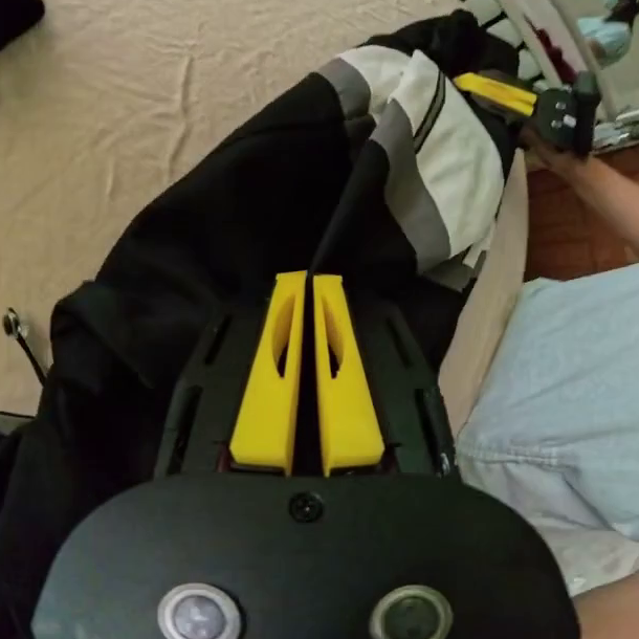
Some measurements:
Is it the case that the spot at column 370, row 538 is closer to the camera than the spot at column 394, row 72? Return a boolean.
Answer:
true
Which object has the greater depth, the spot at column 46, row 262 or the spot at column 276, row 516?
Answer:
spot at column 46, row 262
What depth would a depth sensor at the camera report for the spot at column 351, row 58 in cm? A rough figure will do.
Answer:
20
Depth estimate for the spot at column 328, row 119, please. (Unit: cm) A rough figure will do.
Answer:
20
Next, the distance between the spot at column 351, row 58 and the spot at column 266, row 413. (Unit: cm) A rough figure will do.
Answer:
29
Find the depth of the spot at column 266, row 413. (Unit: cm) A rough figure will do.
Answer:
7
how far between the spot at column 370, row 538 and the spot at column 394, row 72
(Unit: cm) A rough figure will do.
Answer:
32
